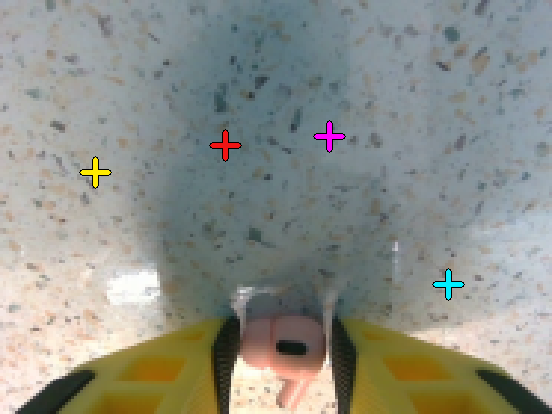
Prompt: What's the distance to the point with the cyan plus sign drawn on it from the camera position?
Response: Approximately 0.088m

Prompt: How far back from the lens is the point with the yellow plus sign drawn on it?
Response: Approximately 0.075m

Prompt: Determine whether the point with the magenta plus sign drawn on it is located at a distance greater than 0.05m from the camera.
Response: Yes

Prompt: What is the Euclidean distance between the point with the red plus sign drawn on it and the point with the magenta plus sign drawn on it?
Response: Approximately 0.022m

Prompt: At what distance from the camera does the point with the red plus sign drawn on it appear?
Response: Approximately 0.073m

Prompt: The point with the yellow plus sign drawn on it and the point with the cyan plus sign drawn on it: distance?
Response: Approximately 0.091m

